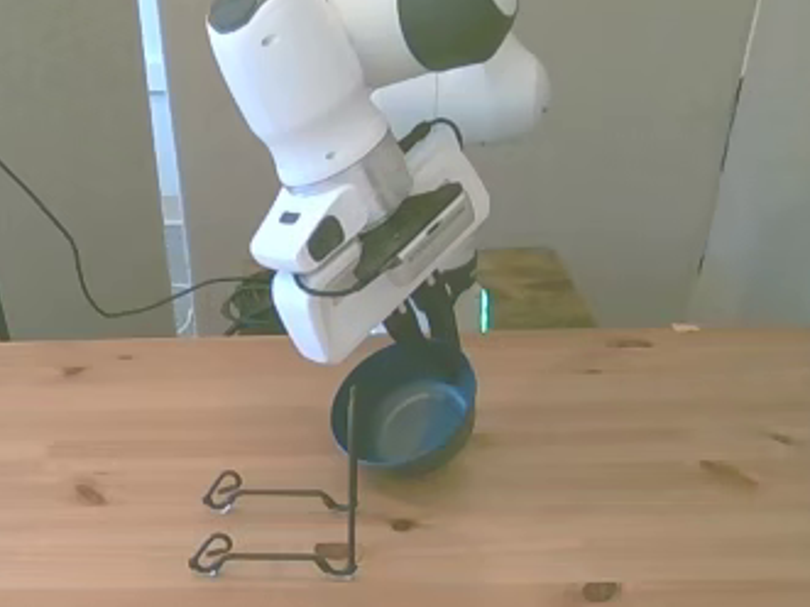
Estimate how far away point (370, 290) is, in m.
0.722
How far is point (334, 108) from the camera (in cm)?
64.1
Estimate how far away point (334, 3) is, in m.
0.668
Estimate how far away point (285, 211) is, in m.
0.696
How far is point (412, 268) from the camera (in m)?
0.740
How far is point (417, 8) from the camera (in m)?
0.632
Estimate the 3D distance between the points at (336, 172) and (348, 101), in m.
0.047
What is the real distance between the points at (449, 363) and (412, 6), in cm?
28.3
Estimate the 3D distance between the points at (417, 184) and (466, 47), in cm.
11.0
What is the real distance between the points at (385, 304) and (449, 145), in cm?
13.1
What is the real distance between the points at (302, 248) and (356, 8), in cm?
16.7
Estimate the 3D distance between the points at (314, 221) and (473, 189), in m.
0.162
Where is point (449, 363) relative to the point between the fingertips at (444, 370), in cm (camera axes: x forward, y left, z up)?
-1.5, -0.2, 0.6
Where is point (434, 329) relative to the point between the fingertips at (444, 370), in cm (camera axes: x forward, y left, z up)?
-3.2, 1.3, 3.2
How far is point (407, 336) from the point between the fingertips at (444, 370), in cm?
5.4
